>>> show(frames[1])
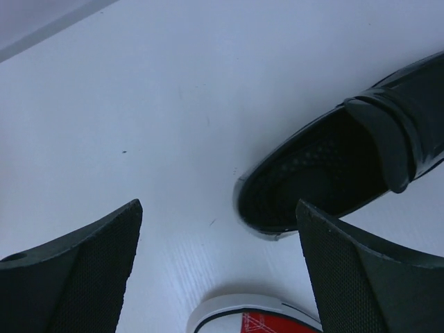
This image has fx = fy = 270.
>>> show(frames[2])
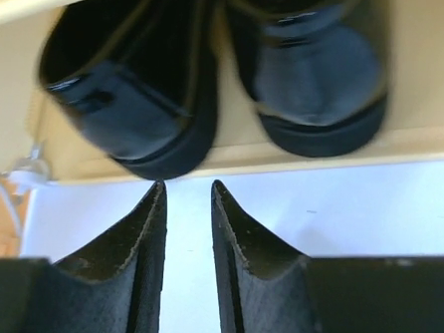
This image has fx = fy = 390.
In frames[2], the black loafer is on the left.
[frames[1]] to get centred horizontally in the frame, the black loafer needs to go left.
